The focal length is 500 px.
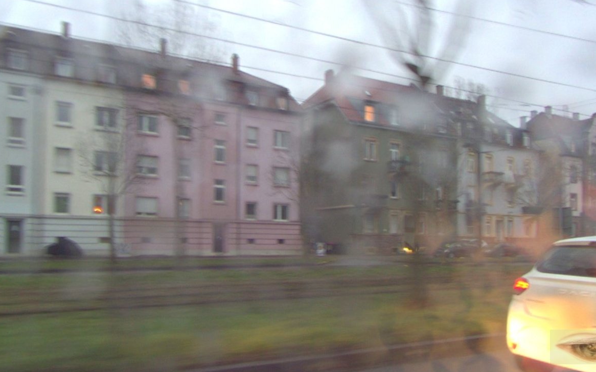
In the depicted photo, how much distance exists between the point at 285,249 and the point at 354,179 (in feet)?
33.0

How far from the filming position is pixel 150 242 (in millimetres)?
37312

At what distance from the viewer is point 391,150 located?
172 ft

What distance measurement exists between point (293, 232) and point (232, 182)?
286 inches

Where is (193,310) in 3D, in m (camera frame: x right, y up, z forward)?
(-1.74, -2.01, 8.22)

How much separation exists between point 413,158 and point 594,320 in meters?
4.17

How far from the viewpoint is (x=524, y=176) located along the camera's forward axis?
63179mm

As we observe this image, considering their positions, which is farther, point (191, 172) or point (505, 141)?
point (505, 141)

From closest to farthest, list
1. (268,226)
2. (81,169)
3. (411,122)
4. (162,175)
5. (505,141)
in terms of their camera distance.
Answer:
1. (411,122)
2. (81,169)
3. (162,175)
4. (268,226)
5. (505,141)

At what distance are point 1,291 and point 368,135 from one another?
42.1 m

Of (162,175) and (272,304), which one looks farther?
(162,175)

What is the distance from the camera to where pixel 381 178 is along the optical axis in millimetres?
50636

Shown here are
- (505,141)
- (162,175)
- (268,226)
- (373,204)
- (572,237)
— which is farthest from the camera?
(505,141)

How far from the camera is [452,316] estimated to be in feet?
24.5

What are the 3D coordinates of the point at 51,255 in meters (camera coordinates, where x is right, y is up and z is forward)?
(-16.75, -4.53, 32.69)

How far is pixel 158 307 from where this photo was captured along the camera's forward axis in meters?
8.72

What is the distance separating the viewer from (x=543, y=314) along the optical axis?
14.8 ft

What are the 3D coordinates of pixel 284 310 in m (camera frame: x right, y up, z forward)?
(-0.21, -1.89, 7.86)

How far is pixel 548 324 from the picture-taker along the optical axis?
4.45m

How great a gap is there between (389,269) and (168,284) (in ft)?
32.4

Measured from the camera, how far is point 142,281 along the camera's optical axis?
13.9 m

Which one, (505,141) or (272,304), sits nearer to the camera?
(272,304)

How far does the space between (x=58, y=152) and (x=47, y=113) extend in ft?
8.71
